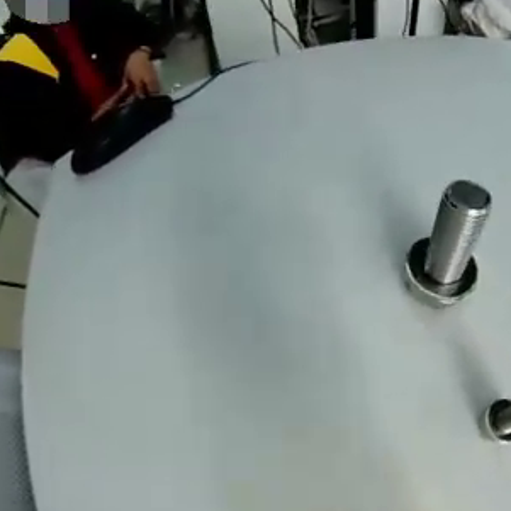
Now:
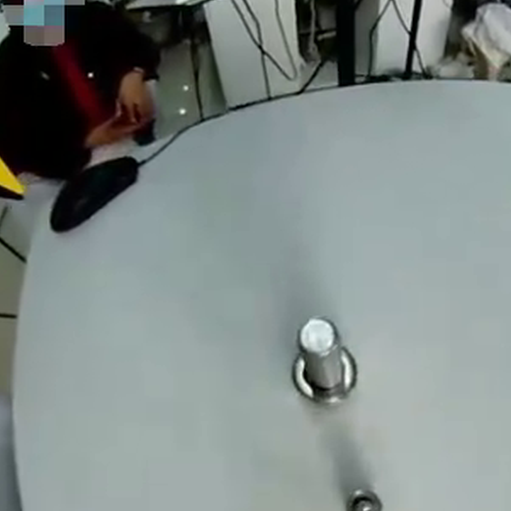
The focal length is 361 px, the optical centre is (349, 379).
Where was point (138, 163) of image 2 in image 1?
[172, 102]
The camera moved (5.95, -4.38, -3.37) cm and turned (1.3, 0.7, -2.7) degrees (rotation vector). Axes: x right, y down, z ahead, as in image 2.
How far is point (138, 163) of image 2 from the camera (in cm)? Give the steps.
In image 1: (172, 102)
Lens distortion: too large to triangulate
Depth by eye ≈ 28.2 cm
